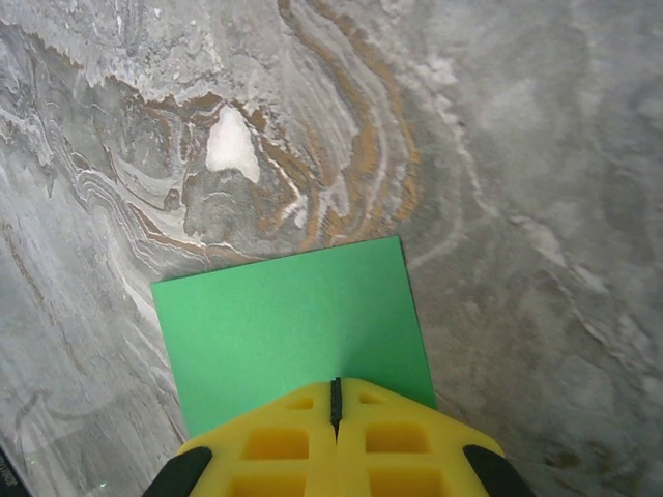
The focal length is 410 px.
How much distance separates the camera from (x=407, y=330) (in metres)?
0.08

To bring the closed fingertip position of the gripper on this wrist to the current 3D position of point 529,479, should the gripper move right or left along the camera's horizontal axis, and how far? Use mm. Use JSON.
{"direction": "right", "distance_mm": 34}

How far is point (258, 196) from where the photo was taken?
0.334ft

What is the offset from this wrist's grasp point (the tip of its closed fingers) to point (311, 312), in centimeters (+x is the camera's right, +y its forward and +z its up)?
(-0.6, 0.3, 2.0)

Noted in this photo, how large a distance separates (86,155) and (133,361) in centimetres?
8.5

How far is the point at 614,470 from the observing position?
63 mm

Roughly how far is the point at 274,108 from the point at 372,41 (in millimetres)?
28

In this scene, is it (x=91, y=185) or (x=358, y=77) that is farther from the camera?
(x=91, y=185)

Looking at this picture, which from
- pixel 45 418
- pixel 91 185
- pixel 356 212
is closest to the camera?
pixel 356 212

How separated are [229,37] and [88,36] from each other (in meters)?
0.08

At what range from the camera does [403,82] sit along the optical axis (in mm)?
73

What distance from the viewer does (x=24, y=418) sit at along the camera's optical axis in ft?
0.97

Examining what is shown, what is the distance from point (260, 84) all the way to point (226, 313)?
2.45 inches

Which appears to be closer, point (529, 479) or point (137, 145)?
point (529, 479)

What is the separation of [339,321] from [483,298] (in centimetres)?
3.3

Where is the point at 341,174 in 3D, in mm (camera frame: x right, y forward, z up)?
(2, 85, 16)

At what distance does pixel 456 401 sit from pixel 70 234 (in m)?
0.18

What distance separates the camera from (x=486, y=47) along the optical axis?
6.4 centimetres

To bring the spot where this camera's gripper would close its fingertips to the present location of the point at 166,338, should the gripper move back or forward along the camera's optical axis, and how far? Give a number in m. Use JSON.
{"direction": "forward", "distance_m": 0.046}

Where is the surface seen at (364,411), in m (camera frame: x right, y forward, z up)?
(0.006, 0.074, -0.030)

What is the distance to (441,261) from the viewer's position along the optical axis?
0.246ft

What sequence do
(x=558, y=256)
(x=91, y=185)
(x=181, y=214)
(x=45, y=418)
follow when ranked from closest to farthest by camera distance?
(x=558, y=256) < (x=181, y=214) < (x=91, y=185) < (x=45, y=418)

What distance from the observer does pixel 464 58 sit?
6.6cm

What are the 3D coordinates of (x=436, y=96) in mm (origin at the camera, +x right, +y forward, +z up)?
(18, 70, 27)

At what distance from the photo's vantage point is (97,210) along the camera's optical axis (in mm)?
160

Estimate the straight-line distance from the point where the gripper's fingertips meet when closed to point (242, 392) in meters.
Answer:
0.04

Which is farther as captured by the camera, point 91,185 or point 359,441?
point 91,185
